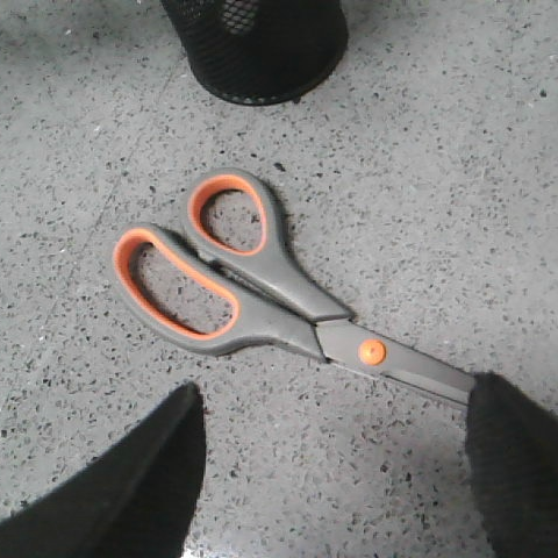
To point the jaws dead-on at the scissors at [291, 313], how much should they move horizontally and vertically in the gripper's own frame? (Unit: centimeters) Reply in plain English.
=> The sideways and vertical offset from the gripper's axis to the scissors at [291, 313] is 1.9 centimeters left and 2.6 centimeters down.
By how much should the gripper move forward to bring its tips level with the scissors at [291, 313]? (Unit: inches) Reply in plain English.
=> Counting only the direction the gripper points, the scissors at [291, 313] is ahead of the jaw tips by 4.2 inches.
